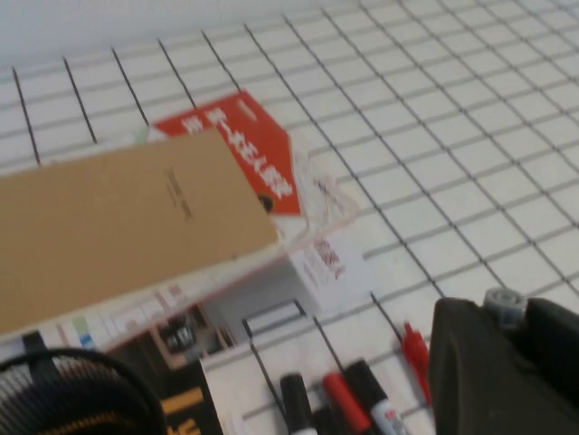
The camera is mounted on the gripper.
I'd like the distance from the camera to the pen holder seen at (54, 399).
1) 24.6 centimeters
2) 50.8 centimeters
1
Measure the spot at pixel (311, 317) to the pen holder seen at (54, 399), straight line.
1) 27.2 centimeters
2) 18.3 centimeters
2
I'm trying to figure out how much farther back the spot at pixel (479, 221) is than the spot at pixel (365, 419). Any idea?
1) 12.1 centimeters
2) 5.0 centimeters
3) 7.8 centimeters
1
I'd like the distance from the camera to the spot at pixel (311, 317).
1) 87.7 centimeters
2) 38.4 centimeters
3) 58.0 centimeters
2
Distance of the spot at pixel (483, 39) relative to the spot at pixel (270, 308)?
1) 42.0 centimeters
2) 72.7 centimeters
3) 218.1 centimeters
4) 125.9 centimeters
1
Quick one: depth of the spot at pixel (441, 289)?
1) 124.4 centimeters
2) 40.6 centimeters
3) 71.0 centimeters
2
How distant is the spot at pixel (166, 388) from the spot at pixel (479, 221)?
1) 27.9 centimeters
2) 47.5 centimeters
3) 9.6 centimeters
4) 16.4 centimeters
1
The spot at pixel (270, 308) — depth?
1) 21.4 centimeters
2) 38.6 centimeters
2
